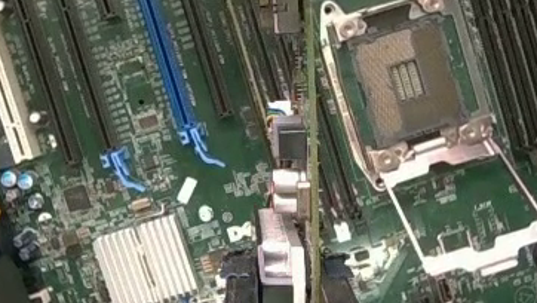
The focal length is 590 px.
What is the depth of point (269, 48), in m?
0.300
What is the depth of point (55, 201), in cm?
30.1
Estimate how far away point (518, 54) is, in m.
0.305
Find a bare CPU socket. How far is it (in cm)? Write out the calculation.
Location: (410, 77)
Edges: (383, 3), (431, 167)
Span in the image = √((431 - 383)² + (167 - 3)²) = 171 px
True span ≈ 8.7 cm
Depth = focal length × true span / span in the image = 590 × 8.7 / 171 = 30.0 cm
